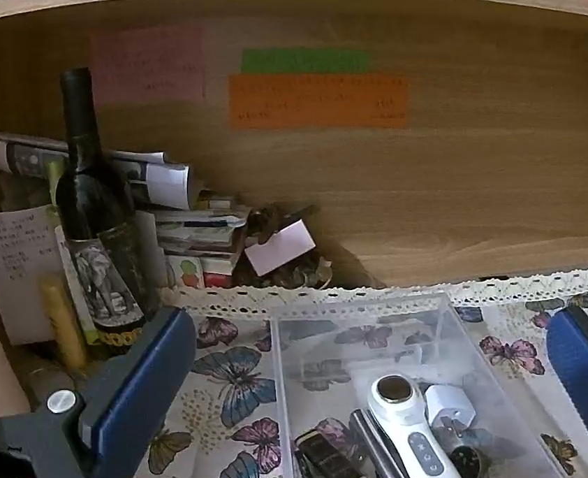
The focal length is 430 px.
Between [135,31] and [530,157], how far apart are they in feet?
1.704

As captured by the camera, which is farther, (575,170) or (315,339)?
(575,170)

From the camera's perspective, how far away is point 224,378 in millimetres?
392

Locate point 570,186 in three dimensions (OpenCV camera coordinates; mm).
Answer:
(379, -66, 502)

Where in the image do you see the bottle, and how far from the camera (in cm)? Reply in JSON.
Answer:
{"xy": [93, 227], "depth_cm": 33.3}

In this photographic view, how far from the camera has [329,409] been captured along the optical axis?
13.95 inches

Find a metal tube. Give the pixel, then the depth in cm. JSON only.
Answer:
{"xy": [387, 458], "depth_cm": 28.7}

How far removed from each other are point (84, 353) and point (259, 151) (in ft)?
1.007

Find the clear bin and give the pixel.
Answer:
[540, 465]

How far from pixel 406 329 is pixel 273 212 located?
0.620 feet

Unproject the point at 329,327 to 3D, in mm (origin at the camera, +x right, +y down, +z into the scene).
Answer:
(35, 91, 433)

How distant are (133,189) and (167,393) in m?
0.327

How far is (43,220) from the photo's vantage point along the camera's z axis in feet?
1.234

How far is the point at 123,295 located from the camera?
0.359 meters

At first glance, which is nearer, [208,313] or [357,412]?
[357,412]

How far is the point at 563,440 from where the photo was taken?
281 millimetres

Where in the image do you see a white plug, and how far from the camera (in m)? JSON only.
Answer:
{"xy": [450, 405], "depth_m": 0.304}

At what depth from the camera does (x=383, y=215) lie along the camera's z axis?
20.76 inches

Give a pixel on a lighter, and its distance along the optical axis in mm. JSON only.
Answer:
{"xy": [338, 465], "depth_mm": 286}

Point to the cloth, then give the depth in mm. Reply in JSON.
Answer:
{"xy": [226, 409], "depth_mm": 358}

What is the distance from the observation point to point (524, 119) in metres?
0.467

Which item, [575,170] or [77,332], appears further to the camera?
[575,170]

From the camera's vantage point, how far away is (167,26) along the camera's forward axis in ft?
1.425
